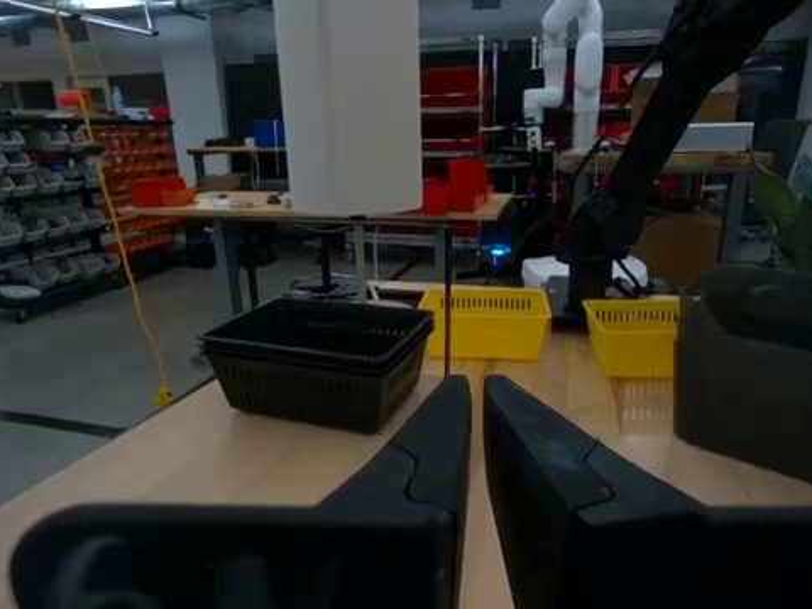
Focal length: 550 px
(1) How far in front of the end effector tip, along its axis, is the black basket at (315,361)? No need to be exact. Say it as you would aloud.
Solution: thirty-two centimetres
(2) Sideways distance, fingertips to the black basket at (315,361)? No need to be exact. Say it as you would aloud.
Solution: eleven centimetres to the left
